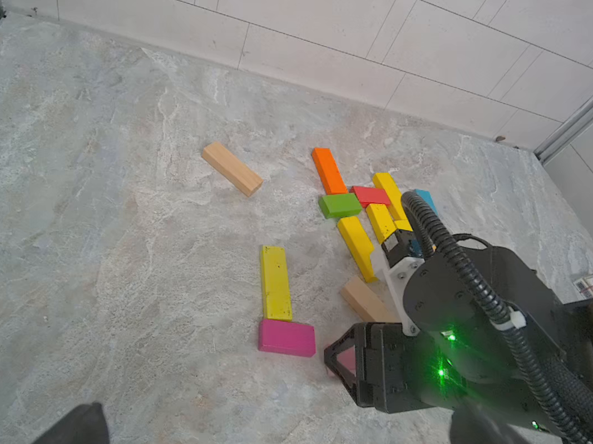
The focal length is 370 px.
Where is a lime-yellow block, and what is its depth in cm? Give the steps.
Position in the image: (272, 254)
Edge pixels: (272, 246), (278, 319)
Size in pixels = sqrt((278 - 272)^2 + (319 - 246)^2) = 73 px
Real size ≈ 8.1 cm
Depth = focal length * real size / size in pixels = 370 * 8.1 / 73 = 41.1 cm
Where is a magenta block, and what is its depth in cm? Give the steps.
Position in the image: (287, 337)
Edge pixels: (259, 334), (315, 341)
Size in pixels = sqrt((315 - 259)^2 + (341 - 334)^2) = 56 px
Real size ≈ 6.0 cm
Depth = focal length * real size / size in pixels = 370 * 6.0 / 56 = 39.6 cm
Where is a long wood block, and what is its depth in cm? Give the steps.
Position in the image: (216, 154)
Edge pixels: (207, 146), (257, 189)
Size in pixels = sqrt((257 - 207)^2 + (189 - 146)^2) = 66 px
Real size ≈ 8.8 cm
Depth = focal length * real size / size in pixels = 370 * 8.8 / 66 = 49.3 cm
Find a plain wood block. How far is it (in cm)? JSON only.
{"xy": [361, 298], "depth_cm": 43.5}
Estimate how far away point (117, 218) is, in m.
0.407
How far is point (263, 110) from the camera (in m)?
0.603
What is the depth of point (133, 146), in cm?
47.2
